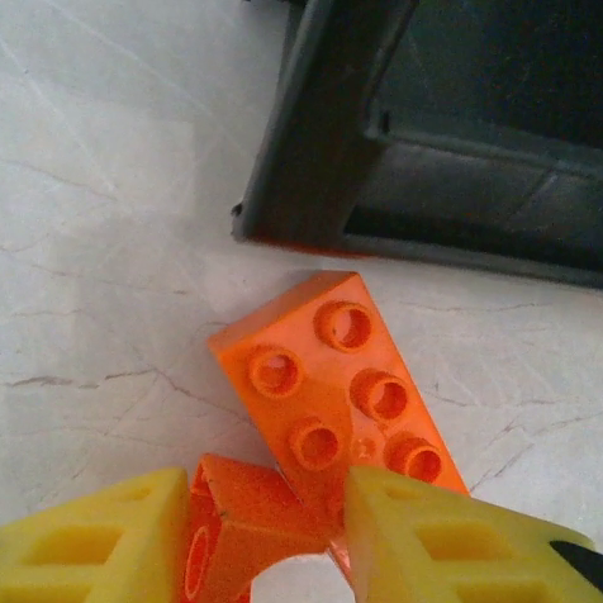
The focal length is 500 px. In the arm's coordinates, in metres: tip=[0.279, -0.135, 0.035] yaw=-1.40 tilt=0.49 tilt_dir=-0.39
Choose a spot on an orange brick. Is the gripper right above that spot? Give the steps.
Orange brick: at (312, 361)
Where the gripper would land: (265, 493)
Error right in the image ≈ 0.009 m
Error up in the image ≈ 0.025 m
Image right, in the arm's axes = (cos(yaw), sin(yaw)) = (cos(-1.40), sin(-1.40)) = (0.170, -0.985)
Image up, in the arm's axes = (-sin(yaw), cos(yaw)) = (0.985, 0.170)
Move = error right × image right + error up × image up = 0.009 × (0.170, -0.985) + 0.025 × (0.985, 0.170) = (0.026, -0.005) m
New position = tip + move = (0.279, -0.135) + (0.026, -0.005) = (0.305, -0.140) m
Length of the move = √(0.026² + (-0.005)²) = 0.026 m
Lined up (within 0.02 m)? 0.026 ≥ 0.02, so no
